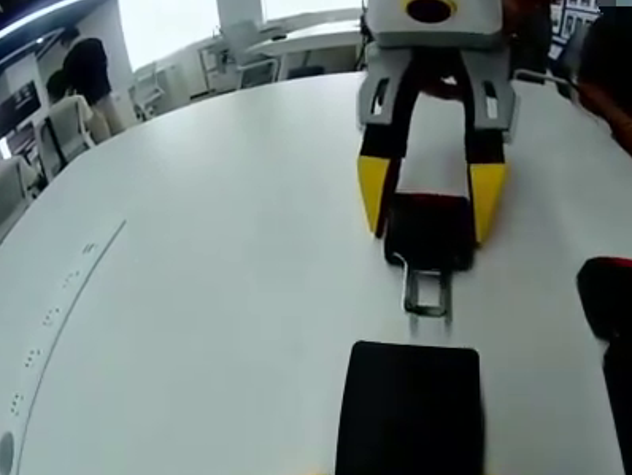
point <218, 348> distance to camera	0.17m
depth to point <194, 99>	4.03m
depth at point <188, 326>	0.19m
far object point <488, 110> vs point <240, 424>	point <488, 110>
point <194, 99>–point <488, 110> distance	4.61m
